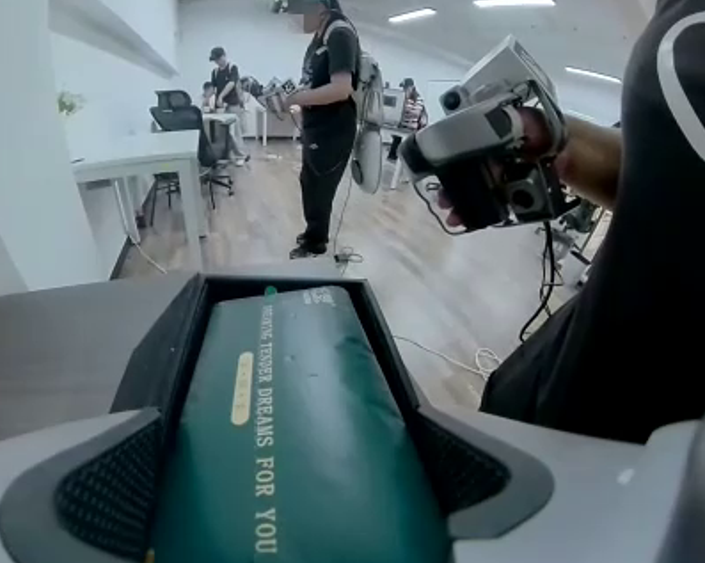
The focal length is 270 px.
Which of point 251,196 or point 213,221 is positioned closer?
point 213,221

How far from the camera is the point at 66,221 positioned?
475 millimetres

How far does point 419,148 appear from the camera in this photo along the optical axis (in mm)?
170

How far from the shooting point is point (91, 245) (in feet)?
2.05

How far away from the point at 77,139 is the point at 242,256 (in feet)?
4.12

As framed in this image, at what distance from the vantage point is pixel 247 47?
134.48 inches

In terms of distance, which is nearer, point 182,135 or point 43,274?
point 43,274

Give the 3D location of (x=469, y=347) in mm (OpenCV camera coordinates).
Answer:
(715, 387, 1602)

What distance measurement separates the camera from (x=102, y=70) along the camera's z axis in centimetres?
88.4

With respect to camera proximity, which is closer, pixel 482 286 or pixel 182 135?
pixel 182 135

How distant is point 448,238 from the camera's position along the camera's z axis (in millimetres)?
2842

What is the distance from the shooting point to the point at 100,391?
148 mm

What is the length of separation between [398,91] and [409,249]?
2.48 metres

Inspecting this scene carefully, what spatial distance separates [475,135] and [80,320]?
39.7 cm

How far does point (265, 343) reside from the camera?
10.8cm

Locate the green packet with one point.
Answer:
(302, 494)

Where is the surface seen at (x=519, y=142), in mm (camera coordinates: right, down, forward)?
(143, -112, 203)

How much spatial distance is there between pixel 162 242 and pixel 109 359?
6.413ft
